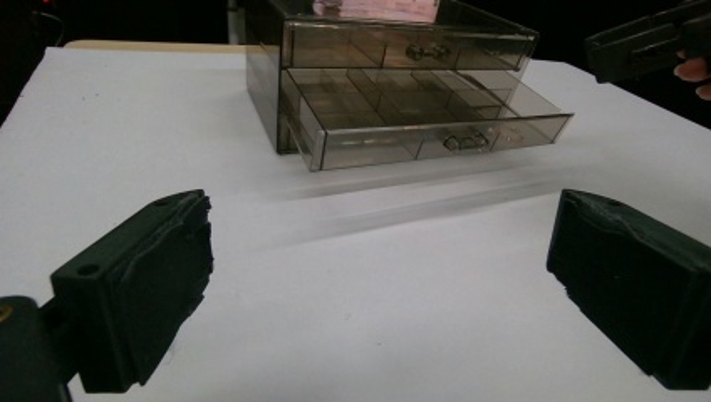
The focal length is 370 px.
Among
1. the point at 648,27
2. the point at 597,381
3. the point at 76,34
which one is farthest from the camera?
the point at 76,34

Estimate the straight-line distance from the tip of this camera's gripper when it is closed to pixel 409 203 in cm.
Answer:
16.4

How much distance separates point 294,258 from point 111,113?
214 millimetres

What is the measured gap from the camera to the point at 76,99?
0.30m

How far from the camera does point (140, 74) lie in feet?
1.18

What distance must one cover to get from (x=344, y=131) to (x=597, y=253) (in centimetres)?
16.0

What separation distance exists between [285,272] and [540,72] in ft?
1.99

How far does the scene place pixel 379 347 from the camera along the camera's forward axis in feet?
0.58

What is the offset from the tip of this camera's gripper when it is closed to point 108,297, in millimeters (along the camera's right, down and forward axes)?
(-50, 14, -53)

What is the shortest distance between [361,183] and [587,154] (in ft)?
0.91

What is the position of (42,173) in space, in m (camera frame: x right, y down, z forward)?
(-0.200, -0.018, 0.230)

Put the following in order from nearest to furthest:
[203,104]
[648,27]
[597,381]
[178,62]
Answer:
1. [597,381]
2. [648,27]
3. [203,104]
4. [178,62]

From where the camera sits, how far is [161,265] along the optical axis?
0.07 metres

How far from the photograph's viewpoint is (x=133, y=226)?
2.84 inches

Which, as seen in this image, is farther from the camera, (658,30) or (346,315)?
(658,30)

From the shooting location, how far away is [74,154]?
24.9cm

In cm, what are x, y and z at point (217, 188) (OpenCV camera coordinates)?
(-9.5, -0.9, 24.8)

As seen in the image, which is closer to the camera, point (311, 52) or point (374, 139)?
point (374, 139)

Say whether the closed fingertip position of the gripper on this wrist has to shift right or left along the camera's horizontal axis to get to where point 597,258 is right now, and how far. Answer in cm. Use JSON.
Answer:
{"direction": "right", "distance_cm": 4.4}

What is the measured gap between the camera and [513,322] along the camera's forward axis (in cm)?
20.4

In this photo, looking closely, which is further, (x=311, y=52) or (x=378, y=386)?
(x=311, y=52)

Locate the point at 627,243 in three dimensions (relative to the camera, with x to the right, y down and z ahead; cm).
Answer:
(5.4, 0.8, 7.2)

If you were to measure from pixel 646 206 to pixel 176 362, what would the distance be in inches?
15.33

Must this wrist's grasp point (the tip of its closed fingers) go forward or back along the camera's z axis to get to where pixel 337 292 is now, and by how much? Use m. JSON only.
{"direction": "forward", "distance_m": 0.087}

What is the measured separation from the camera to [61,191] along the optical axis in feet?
0.72

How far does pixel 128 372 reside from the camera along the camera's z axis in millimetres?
64

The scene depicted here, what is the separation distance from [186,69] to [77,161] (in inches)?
7.30
